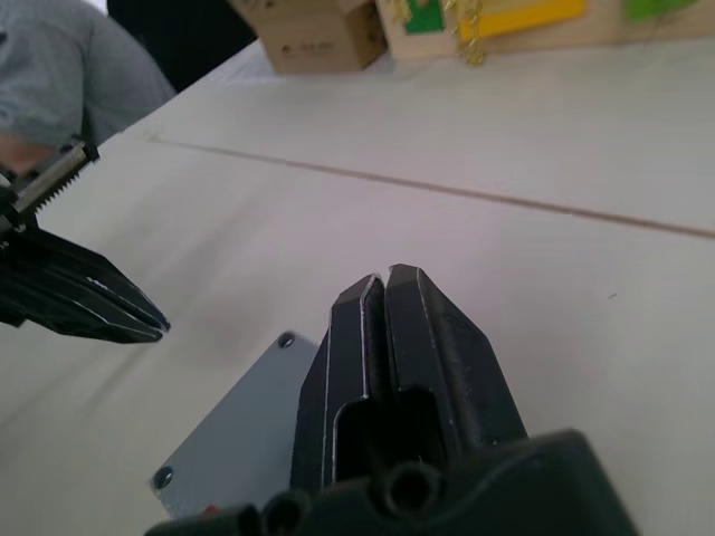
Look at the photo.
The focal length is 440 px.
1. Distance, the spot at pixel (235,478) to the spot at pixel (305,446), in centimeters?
Close to 6.2 cm.
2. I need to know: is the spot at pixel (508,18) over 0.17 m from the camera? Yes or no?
Yes
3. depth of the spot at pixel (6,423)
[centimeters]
Approximately 25.2 cm.
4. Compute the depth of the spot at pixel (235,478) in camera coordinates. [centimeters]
11.1 cm.
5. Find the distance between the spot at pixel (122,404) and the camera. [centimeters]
23.0 cm, roughly.
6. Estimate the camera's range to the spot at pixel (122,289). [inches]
7.0 in, roughly.
